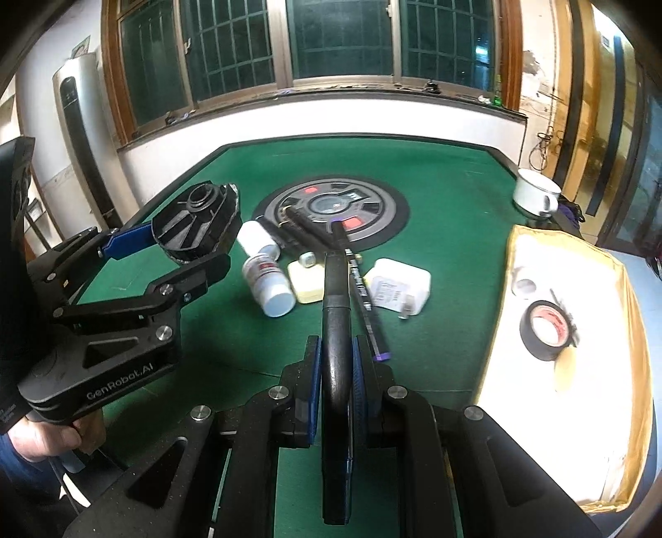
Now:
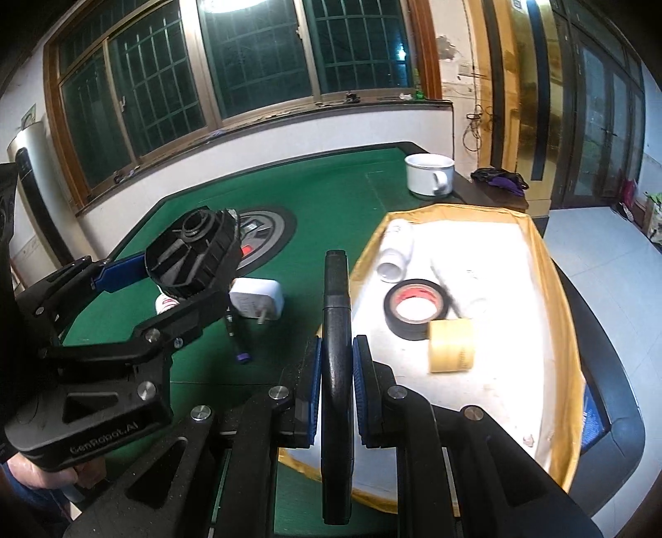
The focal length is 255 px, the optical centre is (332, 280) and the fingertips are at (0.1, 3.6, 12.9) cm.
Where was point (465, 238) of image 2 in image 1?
[577, 270]
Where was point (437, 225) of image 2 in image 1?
[556, 251]
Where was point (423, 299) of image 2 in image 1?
[548, 322]
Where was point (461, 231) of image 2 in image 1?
[574, 263]
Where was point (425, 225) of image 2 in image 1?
[548, 248]
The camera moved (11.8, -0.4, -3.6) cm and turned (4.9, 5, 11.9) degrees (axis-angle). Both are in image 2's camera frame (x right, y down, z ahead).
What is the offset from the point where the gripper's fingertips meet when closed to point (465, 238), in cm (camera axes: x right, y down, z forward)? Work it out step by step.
Match in image 1: (577, 270)
Lens distortion: too large to triangulate
Depth ≈ 26.0 cm
Right of the camera ≈ 15.2 cm
Down from the camera ≈ -4.8 cm
From the fingertips = (right, down, depth) - fingertips = (15.2, -4.8, 26.0) - (0.1, 3.6, 12.9) = (15.1, -8.4, 13.1) cm
Would the fingertips close on that exact spot? no
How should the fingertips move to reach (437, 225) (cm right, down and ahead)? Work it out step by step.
Match in image 1: (556, 251)
Lens distortion: too large to triangulate
Depth ≈ 28.1 cm
Right of the camera ≈ 12.6 cm
Down from the camera ≈ -6.5 cm
From the fingertips = (right, down, depth) - fingertips = (12.6, -6.5, 28.1) - (0.1, 3.6, 12.9) = (12.5, -10.1, 15.2) cm
Would the fingertips close on that exact spot? no
